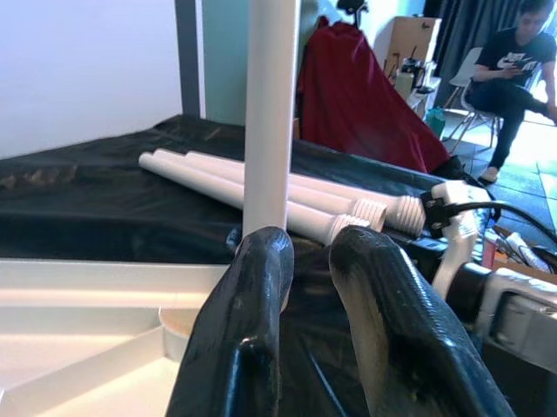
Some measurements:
When point (227, 303) and point (271, 119) are compared by distance to the camera, the closer is point (227, 303).
The nearer to the camera, of point (124, 235) and point (407, 304), is point (407, 304).
The image puts point (209, 141) at a depth of 25.2 inches.
Between point (324, 185) and point (263, 60), the object deeper in the scene is point (324, 185).
The actual distance between point (263, 60) and point (271, 119) is close to 1.6 inches.
The Euclidean distance from point (227, 303) to point (209, 141) measures 23.8 inches.
